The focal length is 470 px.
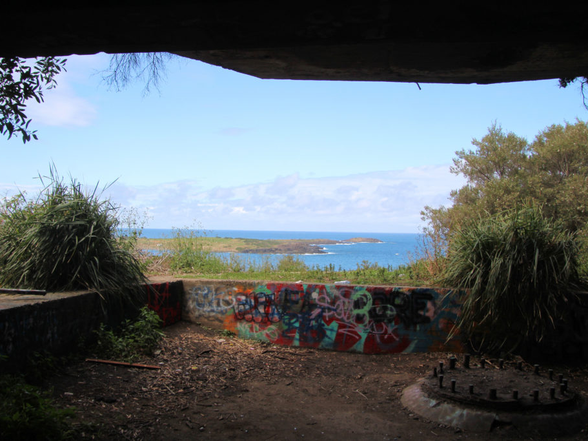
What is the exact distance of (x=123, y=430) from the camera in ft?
13.2

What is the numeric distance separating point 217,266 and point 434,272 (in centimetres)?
474

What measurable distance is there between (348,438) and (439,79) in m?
3.23

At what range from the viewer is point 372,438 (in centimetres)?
428

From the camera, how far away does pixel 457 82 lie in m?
3.88

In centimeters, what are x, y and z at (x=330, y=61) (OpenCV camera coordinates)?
(28, -120, 356)

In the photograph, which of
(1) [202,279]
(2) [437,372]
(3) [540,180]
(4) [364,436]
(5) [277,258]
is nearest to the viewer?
(4) [364,436]

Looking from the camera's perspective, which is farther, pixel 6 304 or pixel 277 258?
pixel 277 258

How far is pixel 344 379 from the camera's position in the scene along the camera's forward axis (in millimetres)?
6090

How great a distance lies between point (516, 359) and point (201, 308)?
4718 mm

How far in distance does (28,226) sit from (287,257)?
235 inches

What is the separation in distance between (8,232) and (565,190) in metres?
18.5

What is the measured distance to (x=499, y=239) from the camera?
22.4ft

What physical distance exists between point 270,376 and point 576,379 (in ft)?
12.6

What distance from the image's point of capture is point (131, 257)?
271 inches

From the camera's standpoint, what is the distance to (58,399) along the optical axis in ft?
14.6

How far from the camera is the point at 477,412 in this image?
175 inches

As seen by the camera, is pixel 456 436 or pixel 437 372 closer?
pixel 456 436

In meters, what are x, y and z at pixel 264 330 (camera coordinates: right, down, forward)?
(-0.46, 1.75, 7.39)

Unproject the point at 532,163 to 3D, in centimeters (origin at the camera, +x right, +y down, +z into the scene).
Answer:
(1019, -243, 2038)

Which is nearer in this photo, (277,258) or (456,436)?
(456,436)

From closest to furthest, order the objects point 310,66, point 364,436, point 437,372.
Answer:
point 310,66 → point 364,436 → point 437,372

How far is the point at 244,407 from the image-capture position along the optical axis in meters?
4.97
